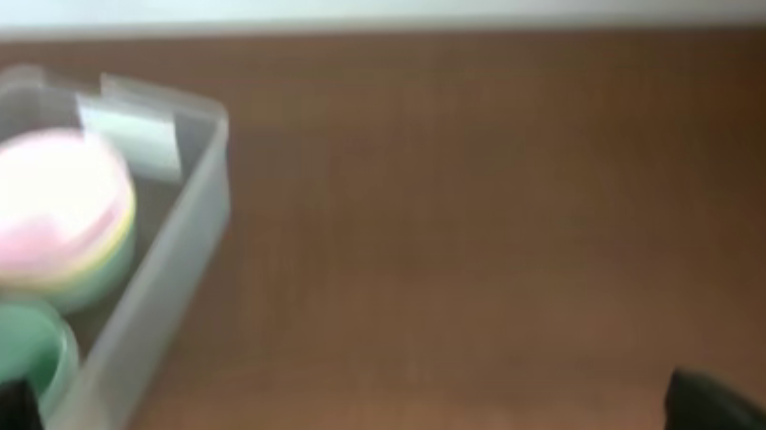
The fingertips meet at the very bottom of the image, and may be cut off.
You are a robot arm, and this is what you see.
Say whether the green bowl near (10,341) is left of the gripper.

Yes

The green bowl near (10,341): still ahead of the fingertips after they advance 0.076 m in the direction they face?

Yes

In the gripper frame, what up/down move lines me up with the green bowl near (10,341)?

0.131 m down

